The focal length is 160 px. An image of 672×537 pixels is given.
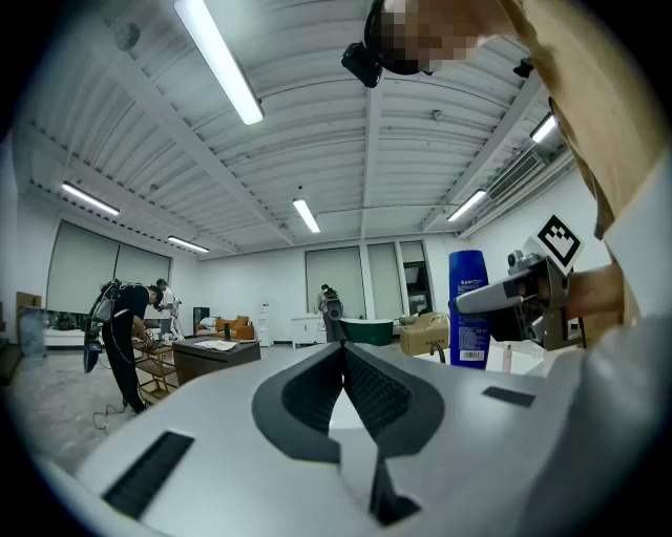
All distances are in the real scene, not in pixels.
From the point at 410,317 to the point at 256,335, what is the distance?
13.033 ft

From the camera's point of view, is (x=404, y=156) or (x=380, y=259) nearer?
(x=404, y=156)

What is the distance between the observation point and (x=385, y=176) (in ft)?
7.153

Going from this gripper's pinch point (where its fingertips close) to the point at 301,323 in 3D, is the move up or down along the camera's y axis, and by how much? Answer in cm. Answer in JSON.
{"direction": "down", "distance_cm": 122.6}

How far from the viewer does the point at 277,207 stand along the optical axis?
2.684 metres

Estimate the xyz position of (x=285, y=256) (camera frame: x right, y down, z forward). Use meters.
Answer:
(-1.508, -0.311, 4.266)

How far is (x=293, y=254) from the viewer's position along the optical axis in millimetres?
4266

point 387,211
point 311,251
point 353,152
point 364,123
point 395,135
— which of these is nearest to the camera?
point 364,123

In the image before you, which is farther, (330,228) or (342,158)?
(330,228)

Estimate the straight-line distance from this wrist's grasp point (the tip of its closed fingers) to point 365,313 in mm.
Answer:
4027

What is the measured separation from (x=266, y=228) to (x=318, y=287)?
6.487ft

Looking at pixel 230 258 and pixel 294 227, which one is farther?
pixel 230 258

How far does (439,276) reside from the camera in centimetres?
380.4

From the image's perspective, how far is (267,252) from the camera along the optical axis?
4.319 m

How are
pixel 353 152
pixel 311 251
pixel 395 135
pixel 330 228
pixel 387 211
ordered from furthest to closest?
pixel 311 251 → pixel 330 228 → pixel 387 211 → pixel 353 152 → pixel 395 135

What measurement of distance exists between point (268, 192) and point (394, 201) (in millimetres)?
2280

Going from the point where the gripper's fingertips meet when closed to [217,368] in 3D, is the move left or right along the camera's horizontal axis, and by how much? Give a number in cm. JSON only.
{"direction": "left", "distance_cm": 95.9}

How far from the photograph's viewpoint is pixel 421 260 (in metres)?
4.104

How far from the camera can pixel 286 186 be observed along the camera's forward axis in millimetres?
2194

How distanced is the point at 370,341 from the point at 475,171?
3.616m

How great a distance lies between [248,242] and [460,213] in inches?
204.75

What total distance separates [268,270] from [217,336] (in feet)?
7.251

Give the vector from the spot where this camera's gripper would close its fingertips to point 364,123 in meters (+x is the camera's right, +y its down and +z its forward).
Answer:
(0.263, -1.588, 1.210)

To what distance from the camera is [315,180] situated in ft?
7.092

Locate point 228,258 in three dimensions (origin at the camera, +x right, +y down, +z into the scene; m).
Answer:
(-3.449, -0.282, 4.339)

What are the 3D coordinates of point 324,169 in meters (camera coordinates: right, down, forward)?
(-0.196, -1.351, 1.962)

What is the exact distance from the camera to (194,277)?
4094 millimetres
